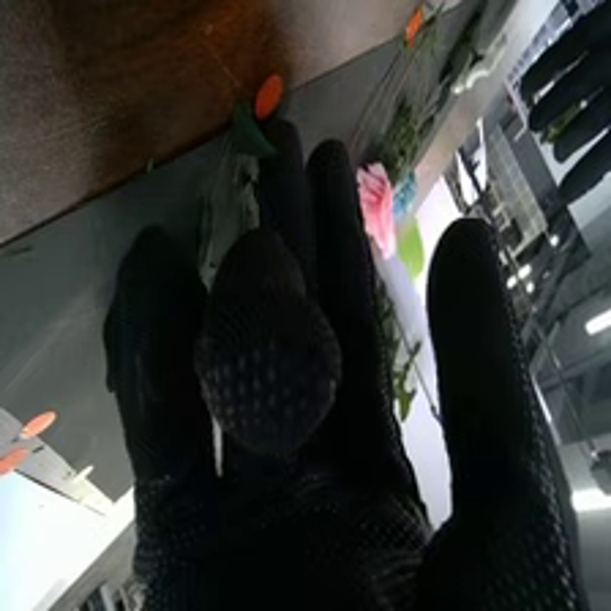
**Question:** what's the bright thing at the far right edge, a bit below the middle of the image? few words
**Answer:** a white ceiling light

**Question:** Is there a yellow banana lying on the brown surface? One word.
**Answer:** No

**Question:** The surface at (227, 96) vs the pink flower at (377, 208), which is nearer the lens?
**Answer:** the surface at (227, 96)

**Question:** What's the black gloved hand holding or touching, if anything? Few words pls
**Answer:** a green plant stem or leaf, it seems

